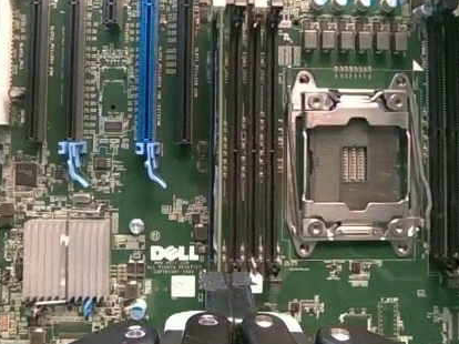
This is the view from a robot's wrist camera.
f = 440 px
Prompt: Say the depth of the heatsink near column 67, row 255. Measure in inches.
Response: 9.2 inches

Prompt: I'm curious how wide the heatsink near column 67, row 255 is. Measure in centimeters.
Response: 4.4 centimeters

